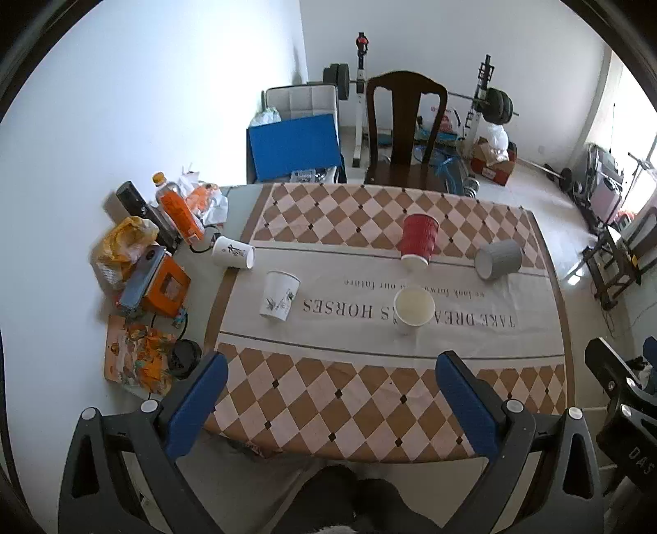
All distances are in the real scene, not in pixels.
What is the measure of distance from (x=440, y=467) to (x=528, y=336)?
821 millimetres

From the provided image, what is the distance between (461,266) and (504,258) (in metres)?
0.115

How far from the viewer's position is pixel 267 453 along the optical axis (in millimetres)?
623

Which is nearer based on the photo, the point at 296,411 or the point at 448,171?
the point at 296,411

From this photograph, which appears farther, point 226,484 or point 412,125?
point 412,125

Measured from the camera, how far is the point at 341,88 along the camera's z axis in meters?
1.484

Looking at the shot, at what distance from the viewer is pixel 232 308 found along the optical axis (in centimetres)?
54.0

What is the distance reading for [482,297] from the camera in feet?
1.687

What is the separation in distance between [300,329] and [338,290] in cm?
11.8

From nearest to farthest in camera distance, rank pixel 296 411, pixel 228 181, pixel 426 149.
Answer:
pixel 296 411 < pixel 228 181 < pixel 426 149

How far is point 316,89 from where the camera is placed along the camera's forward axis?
3.491 feet

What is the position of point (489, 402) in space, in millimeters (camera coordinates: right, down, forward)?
(56, 44, 68)

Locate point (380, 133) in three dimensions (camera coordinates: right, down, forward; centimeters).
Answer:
(48.3, -141.1, 212.5)

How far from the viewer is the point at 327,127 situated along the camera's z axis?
3.686 feet

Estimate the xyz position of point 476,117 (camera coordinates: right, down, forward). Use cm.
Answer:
(125.8, -138.4, 156.1)

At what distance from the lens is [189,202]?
0.665m

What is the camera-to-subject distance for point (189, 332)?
1.690ft

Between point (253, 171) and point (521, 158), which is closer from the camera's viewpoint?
point (253, 171)

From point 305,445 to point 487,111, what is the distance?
235.8cm

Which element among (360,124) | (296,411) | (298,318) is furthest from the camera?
(360,124)

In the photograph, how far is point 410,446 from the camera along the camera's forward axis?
372 mm

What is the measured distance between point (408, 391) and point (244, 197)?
695 mm

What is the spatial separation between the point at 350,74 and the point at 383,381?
225.7 centimetres
